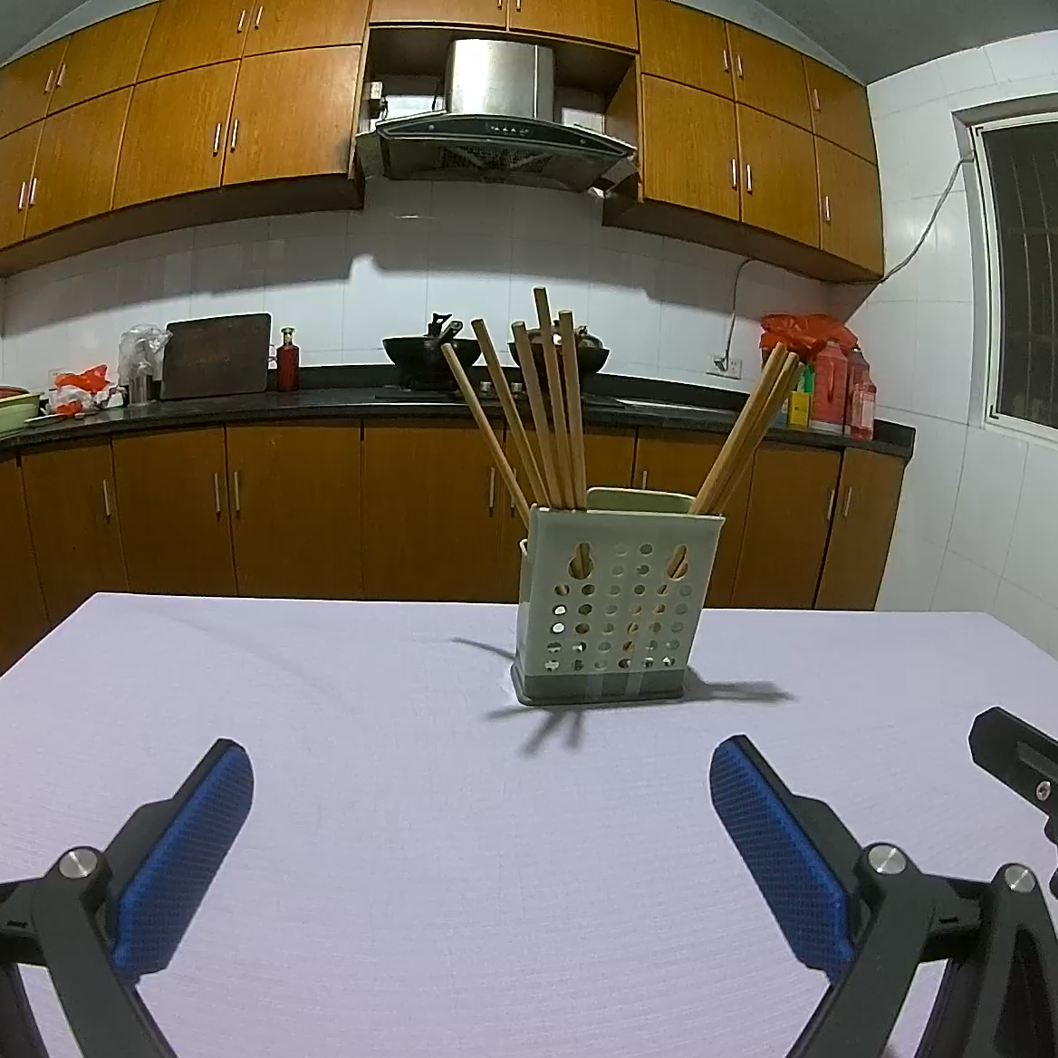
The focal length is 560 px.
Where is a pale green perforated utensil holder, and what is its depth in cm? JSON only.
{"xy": [603, 619], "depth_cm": 37.4}
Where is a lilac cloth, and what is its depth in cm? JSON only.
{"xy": [487, 926], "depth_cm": 22.0}
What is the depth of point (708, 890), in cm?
23.5
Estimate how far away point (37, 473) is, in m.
1.297
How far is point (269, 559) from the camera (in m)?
1.512
